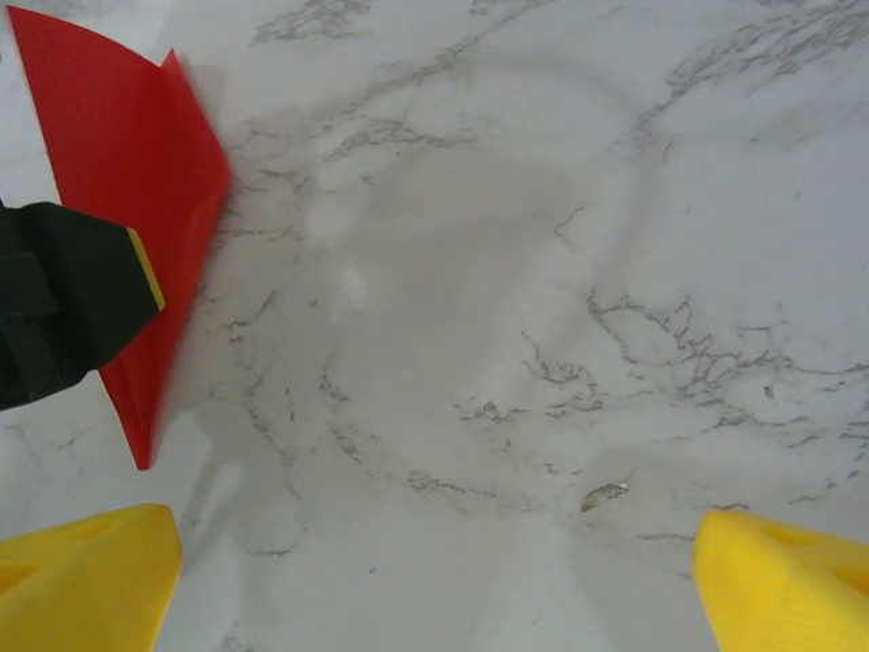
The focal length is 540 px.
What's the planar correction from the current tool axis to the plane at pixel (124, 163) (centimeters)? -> Go 14.6 centimeters to the left and 4.0 centimeters up.
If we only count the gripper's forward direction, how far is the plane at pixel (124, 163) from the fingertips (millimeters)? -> 183 millimeters along the approach axis.
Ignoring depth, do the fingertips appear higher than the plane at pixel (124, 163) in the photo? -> No.
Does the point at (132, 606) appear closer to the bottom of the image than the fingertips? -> Yes.
